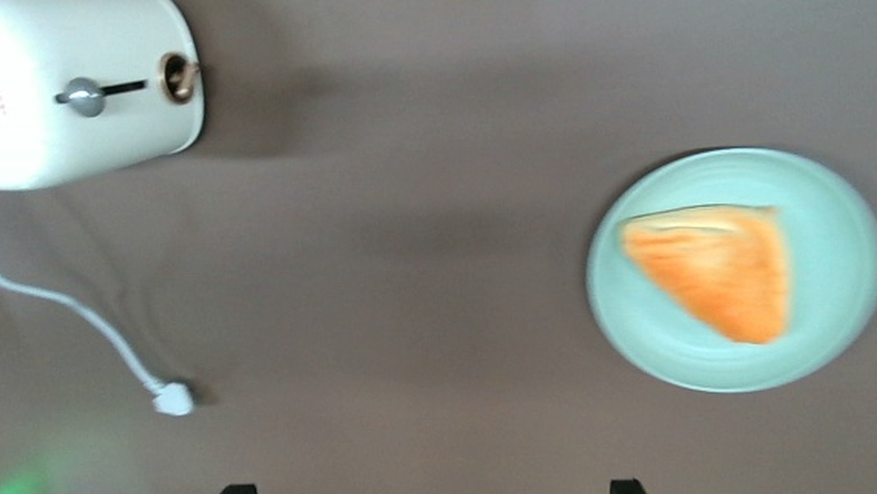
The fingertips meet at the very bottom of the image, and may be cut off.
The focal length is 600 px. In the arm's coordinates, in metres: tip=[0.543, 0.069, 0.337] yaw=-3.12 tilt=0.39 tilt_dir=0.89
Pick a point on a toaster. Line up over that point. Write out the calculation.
Toaster: pixel (68, 79)
Going straight down, the gripper lands at: (579, 162)
Error right in the image ≈ -0.308 m
Error up in the image ≈ 0.077 m
Image right, in the arm's axes = (cos(yaw), sin(yaw)) = (cos(-3.12), sin(-3.12)) = (-1.000, -0.022)
Image up, in the arm's axes = (-sin(yaw), cos(yaw)) = (0.022, -1.000)
Move = error right × image right + error up × image up = -0.308 × (-1.000, -0.022) + 0.077 × (0.022, -1.000) = (0.310, -0.070) m
New position = tip + move = (0.543, 0.069) + (0.310, -0.070) = (0.853, -0.001) m
Distance to move = √(0.310² + (-0.070)²) = 0.318 m
Lined up before moving (within 0.02 m)? 0.318 ≥ 0.02, so no
